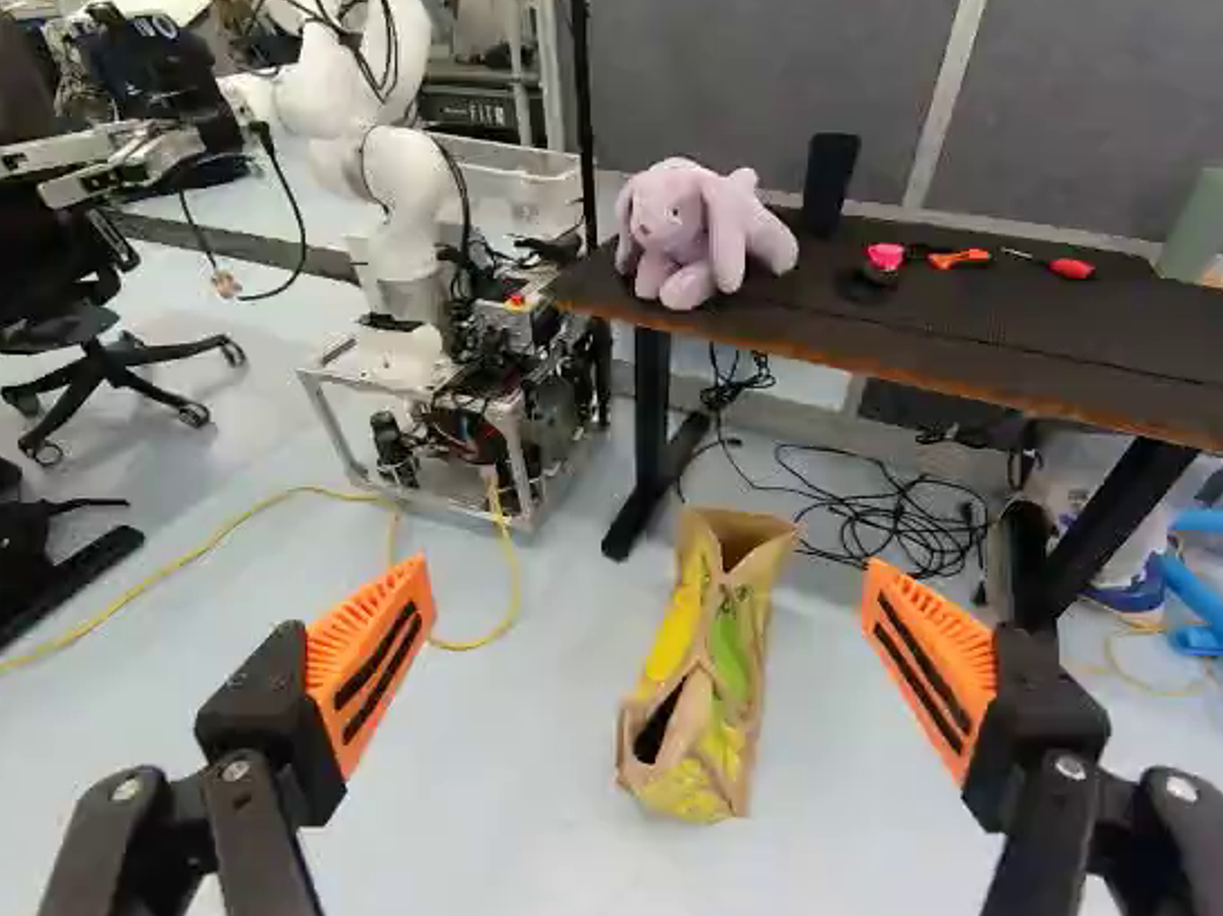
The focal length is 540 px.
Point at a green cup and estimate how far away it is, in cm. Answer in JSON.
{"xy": [1210, 223], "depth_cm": 84.9}
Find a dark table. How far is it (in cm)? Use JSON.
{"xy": [1033, 340], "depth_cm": 73.9}
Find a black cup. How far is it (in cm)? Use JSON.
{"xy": [829, 180], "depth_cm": 98.5}
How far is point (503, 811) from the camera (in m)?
0.85
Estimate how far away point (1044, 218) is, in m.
1.03
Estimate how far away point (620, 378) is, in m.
1.68
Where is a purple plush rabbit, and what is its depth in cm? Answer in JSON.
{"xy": [696, 232], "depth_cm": 75.2}
